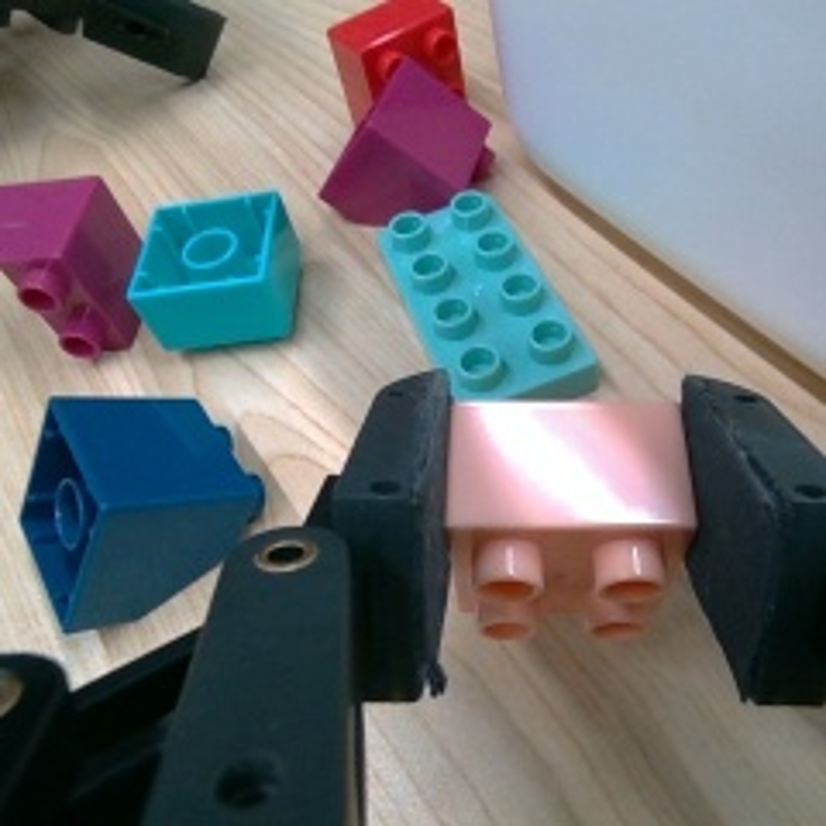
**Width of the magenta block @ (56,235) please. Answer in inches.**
Approximately 1.7 inches.

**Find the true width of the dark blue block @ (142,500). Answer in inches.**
Approximately 1.7 inches.

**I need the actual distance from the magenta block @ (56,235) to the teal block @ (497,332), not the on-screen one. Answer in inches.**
Approximately 4.0 inches.

